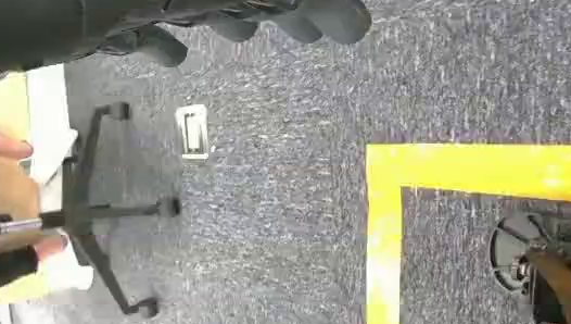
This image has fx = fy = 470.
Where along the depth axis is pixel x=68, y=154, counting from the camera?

1.48 meters

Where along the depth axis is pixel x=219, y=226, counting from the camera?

1.01 meters

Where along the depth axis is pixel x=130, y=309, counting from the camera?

1.37 meters

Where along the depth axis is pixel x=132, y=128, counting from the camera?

1.23 meters

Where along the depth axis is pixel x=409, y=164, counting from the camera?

0.66 meters

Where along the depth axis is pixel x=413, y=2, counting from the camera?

0.64 meters

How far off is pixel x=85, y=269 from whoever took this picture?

1.58 meters

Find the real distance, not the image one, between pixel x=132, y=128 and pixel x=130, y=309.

0.56 meters

